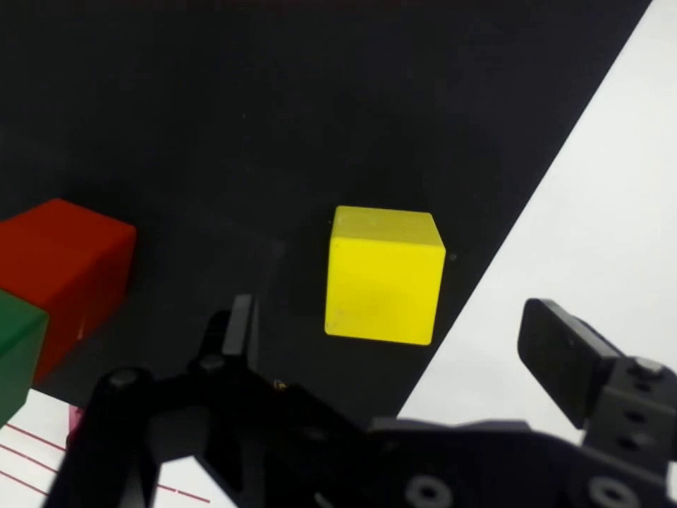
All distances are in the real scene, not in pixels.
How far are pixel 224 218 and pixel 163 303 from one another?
72 mm

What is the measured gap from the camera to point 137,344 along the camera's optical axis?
32.8 cm

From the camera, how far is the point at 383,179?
0.899ft

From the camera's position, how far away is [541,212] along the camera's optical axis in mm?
278

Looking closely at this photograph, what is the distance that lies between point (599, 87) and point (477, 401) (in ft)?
0.626

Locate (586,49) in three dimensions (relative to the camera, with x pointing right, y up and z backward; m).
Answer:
(0.112, 0.093, -0.245)

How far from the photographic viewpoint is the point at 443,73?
9.90 inches

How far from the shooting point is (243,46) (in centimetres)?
25.1

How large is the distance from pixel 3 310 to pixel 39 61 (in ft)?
0.498

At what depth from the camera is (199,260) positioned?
300 millimetres

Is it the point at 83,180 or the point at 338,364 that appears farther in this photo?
the point at 338,364

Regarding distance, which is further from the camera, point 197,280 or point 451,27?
point 197,280

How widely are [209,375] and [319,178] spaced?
176 mm

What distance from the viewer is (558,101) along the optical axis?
25.4 centimetres

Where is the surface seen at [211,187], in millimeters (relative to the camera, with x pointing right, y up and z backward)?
(-70, 37, -281)

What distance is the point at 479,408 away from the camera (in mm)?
332

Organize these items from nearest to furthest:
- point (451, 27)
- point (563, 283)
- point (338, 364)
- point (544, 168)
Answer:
1. point (451, 27)
2. point (544, 168)
3. point (563, 283)
4. point (338, 364)

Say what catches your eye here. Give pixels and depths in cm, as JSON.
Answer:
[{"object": "loose yellow cube", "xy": [384, 289], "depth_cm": 22.9}]
